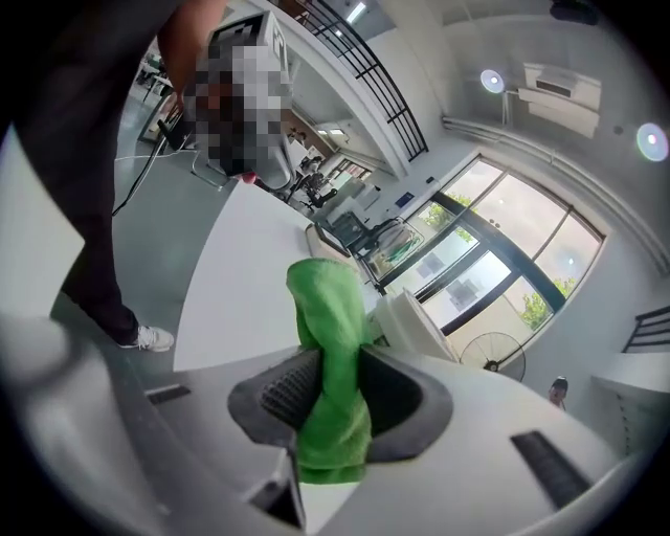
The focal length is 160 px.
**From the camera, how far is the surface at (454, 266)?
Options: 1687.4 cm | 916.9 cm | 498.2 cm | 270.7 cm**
270.7 cm

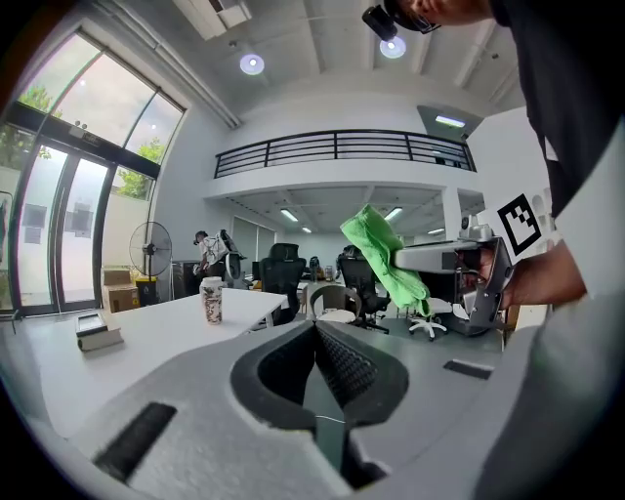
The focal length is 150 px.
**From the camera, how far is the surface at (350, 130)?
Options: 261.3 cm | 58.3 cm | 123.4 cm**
261.3 cm

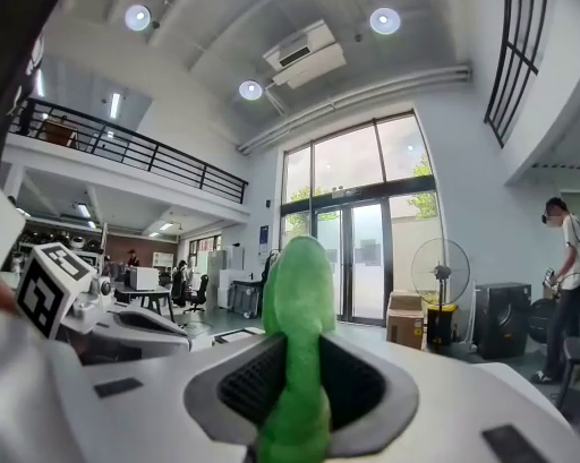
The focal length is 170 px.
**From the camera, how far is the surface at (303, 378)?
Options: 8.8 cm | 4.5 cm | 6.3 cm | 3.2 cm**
8.8 cm

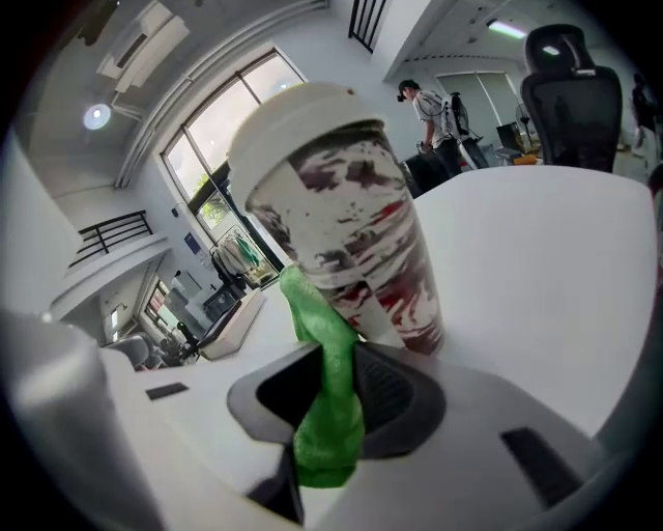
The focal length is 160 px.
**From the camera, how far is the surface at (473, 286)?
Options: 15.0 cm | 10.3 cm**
15.0 cm

